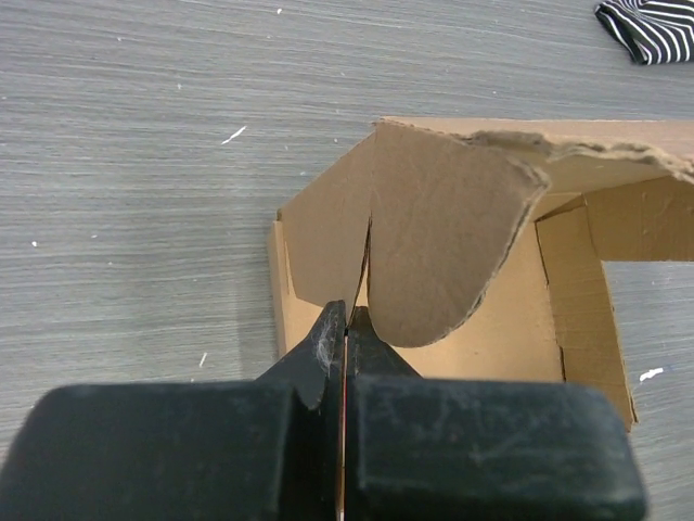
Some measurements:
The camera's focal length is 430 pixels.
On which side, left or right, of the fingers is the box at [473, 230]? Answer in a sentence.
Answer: For the box at [473, 230], it's right.
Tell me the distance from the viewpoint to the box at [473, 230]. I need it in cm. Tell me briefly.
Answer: Looks like 9.0 cm.
